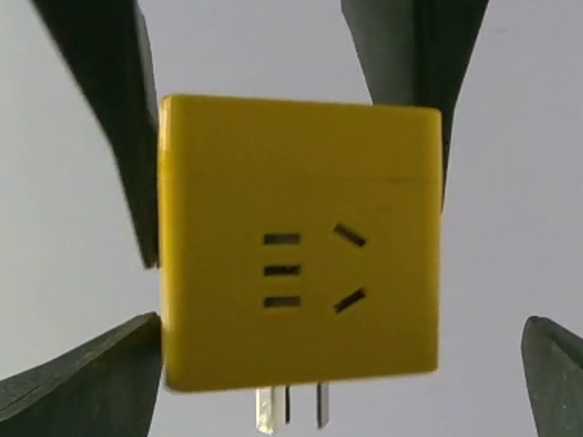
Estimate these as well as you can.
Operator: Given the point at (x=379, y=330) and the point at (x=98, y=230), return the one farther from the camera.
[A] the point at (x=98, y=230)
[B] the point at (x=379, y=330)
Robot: A
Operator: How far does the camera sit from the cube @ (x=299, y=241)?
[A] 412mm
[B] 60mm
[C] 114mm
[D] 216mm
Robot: C
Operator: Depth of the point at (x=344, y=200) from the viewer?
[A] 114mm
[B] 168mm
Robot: A
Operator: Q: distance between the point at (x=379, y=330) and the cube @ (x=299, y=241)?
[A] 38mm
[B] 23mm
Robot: B
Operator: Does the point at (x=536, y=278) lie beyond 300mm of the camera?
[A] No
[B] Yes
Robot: B
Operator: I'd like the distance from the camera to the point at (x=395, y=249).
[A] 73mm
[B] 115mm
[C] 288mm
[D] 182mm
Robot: B
